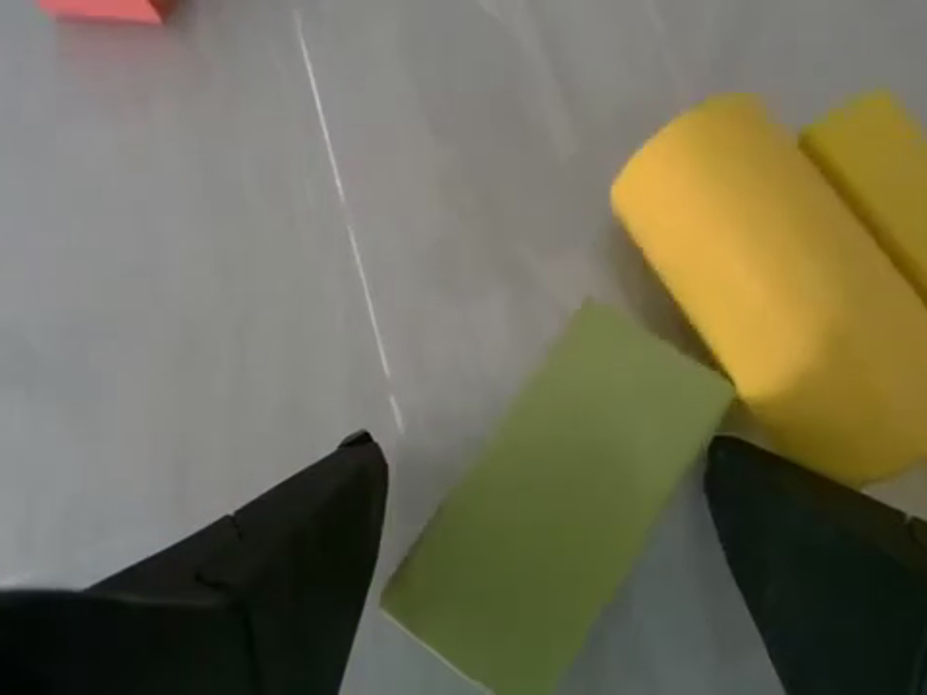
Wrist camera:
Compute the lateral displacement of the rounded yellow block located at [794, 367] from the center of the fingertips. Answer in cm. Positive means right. +3
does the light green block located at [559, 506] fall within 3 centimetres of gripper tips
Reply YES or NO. YES
